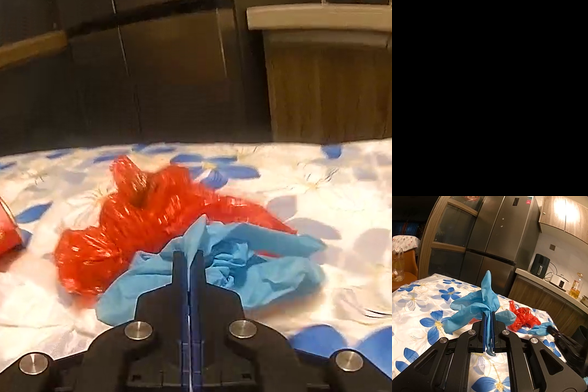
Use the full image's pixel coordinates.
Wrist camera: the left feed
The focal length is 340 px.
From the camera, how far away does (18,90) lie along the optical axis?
1106 mm

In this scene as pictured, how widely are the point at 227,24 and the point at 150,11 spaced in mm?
227

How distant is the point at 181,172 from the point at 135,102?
86.9 centimetres

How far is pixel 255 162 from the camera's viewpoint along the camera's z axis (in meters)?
0.376

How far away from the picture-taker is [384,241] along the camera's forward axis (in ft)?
0.776

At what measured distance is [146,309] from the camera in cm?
9.5

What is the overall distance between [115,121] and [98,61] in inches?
8.78

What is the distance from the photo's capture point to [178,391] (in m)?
0.070

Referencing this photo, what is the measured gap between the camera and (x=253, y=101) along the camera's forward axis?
85.8 cm

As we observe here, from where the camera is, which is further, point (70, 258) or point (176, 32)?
point (176, 32)

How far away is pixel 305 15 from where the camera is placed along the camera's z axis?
2.202 feet

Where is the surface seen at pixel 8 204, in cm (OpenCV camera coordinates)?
(-21.5, 1.2, 34.9)

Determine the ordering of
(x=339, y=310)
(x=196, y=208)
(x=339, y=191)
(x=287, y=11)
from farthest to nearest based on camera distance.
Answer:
(x=287, y=11) → (x=339, y=191) → (x=196, y=208) → (x=339, y=310)

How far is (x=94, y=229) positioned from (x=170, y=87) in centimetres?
75.9

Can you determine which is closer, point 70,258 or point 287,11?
point 70,258

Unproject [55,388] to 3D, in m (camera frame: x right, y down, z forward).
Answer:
(-0.033, 0.046, 0.066)

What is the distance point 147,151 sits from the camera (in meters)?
0.430

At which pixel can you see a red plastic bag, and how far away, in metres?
(156, 222), 0.209 metres
